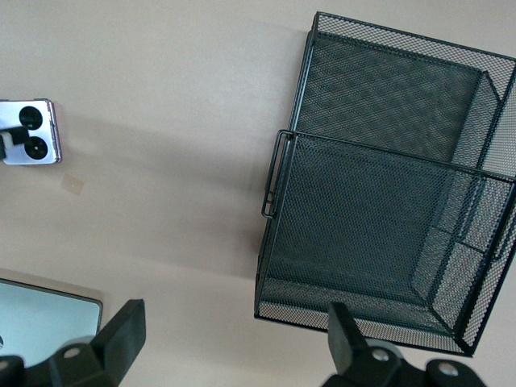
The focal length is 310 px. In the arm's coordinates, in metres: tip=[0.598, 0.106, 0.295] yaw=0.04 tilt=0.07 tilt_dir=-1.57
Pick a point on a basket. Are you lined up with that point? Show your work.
Basket: pixel (389, 210)
Where the gripper would land: (251, 198)
Error right in the picture ≈ 0.204 m
Error up in the picture ≈ -0.019 m
Picture right, in the arm's axes = (cos(yaw), sin(yaw)) = (cos(0.04), sin(0.04)) = (0.999, 0.040)
Picture up, in the arm's axes = (-sin(yaw), cos(yaw)) = (-0.040, 0.999)
Move = error right × picture right + error up × picture up = 0.204 × (0.999, 0.040) + (-0.019) × (-0.040, 0.999) = (0.205, -0.011) m
Goal = tip + move = (0.598, 0.106) + (0.205, -0.011) = (0.803, 0.095) m
Distance to move = √(0.205² + (-0.011)²) = 0.205 m
Lined up (within 0.02 m)? 0.205 ≥ 0.02, so no
